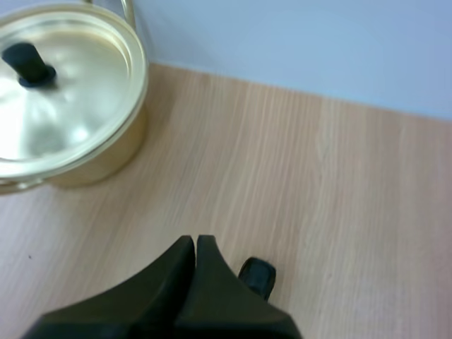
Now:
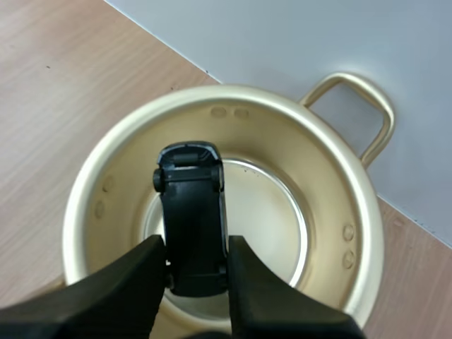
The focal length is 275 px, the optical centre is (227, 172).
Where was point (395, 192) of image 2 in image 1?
[192, 57]
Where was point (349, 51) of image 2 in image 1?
out of view
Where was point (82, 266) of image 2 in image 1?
out of view
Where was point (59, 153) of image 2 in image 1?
out of view
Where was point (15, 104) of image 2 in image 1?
out of view
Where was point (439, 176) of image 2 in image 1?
[191, 26]
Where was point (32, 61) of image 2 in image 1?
out of view
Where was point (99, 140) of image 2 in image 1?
out of view
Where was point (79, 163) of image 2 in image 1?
out of view
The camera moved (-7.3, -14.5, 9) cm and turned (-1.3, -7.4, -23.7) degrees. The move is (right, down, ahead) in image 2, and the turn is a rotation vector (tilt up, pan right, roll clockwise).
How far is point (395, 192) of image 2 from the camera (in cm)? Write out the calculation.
Match in image 1: (192, 57)
Lens distortion: small
With the camera's turn undone = (192, 57) rotated by (1.3, 7.4, 23.7) degrees = (278, 52)
Parallax in y = 52 − 192 = -140 px
Pixels from centre = 52 − 172 = -120 px
Depth = (focal length × move down − pixels from centre × move ahead) / parallax = (275 × (-14.5) − (-120) × 9) / (-140) = (-3987.5 − (-1080)) / (-140) = -2907.5 / (-140) = 20.8 cm
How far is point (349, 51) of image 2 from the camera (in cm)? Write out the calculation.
Match in image 1: out of view, so can't triangulate
Depth by eye ≈ 14.5 cm
